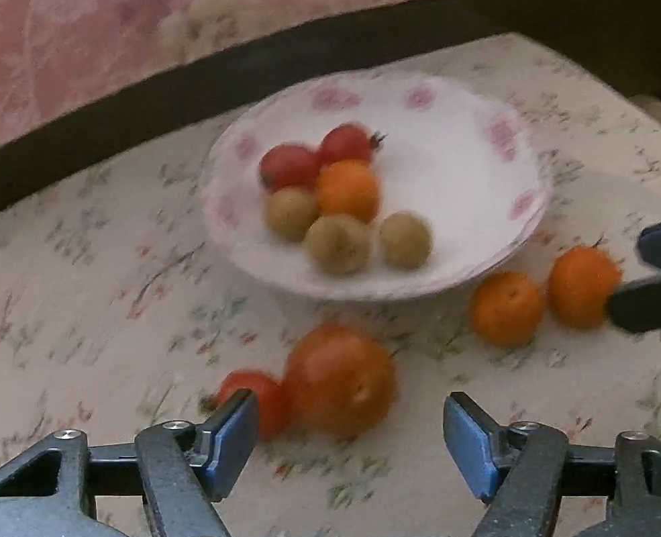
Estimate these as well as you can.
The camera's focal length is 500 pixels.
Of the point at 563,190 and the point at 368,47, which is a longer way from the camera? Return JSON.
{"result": "point at 368,47"}
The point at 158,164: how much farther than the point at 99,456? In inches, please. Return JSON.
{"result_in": 9.2}
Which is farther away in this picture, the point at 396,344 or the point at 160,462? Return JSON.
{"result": "point at 396,344"}
